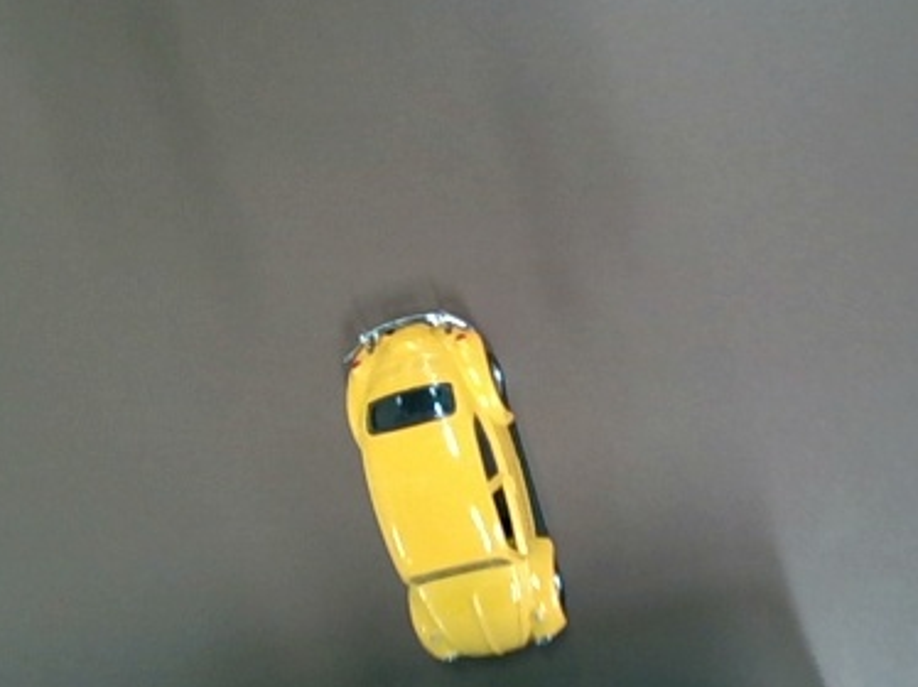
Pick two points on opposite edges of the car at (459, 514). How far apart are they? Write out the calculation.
Actual size ≈ 10.7 cm
Opposite edges: (400, 318), (502, 653)
Apparent size = √((502 − 400)² + (653 − 318)²) = 350 px
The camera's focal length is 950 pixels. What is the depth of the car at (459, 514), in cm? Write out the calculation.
Depth = focal length × actual size / apparent size = 950 × 10.7 / 350 = 29.0 cm
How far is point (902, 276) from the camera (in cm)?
28.0
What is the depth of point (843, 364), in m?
0.287
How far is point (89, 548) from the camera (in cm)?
31.1
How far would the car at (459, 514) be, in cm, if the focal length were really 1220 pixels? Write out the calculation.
Depth = focal length × actual size / apparent size = 1220 × 10.7 / 350 = 37.3 cm
